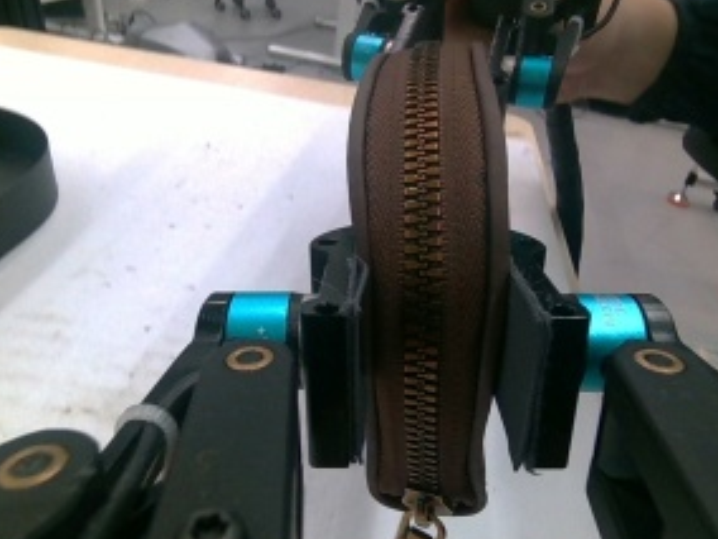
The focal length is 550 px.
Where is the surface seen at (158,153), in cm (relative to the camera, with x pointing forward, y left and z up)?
(37.3, 13.5, 7.8)

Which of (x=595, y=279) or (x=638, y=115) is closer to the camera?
(x=638, y=115)

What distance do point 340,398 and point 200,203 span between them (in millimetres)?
267

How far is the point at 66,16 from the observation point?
2.42 m

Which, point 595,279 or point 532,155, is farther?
point 595,279

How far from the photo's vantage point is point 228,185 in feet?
1.14

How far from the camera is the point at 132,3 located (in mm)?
2917

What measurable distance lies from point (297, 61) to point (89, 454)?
282.5 centimetres

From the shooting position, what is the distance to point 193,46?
1.79m

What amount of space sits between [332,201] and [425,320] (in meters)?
0.26

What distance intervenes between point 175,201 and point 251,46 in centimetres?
267.2

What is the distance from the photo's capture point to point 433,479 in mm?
97

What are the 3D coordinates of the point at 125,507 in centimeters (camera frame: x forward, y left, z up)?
(5.8, 2.5, -2.5)

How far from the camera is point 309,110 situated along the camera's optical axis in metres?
0.47

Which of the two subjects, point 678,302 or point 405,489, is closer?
point 405,489

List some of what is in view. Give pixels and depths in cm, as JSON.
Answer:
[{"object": "pouch", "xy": [425, 218], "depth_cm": 8.7}]

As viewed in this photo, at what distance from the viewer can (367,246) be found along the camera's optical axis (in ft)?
0.30

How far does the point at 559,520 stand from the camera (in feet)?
0.62
